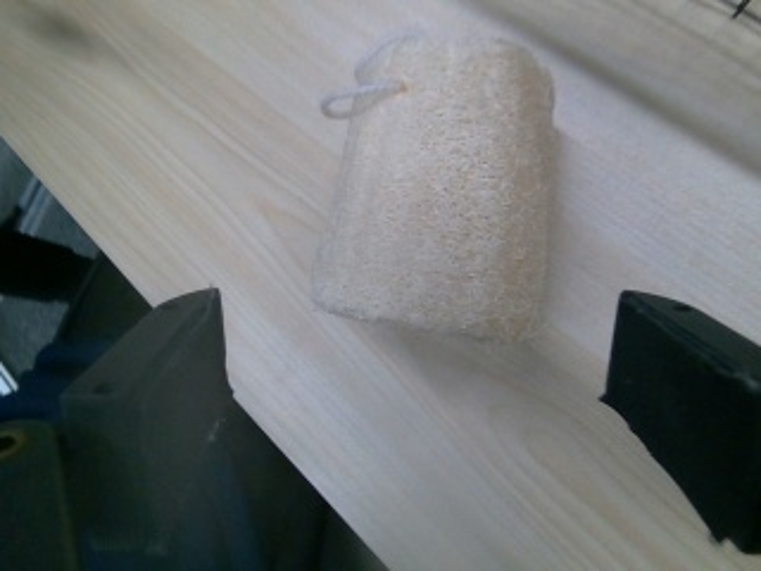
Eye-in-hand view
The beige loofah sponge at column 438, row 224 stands 6 cm high.
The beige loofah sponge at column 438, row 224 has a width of 5 cm.
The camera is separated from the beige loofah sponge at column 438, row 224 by 13 cm.
